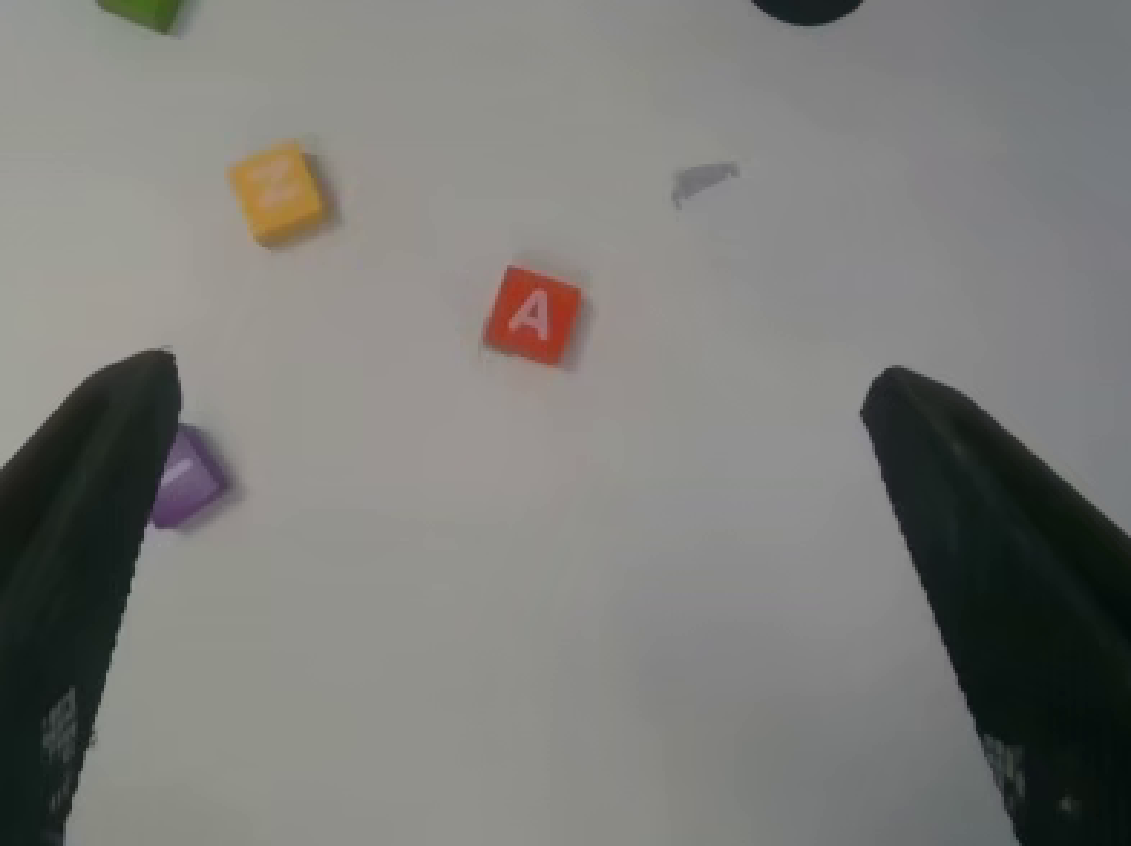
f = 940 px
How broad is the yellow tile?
I'd say 0.028 m.
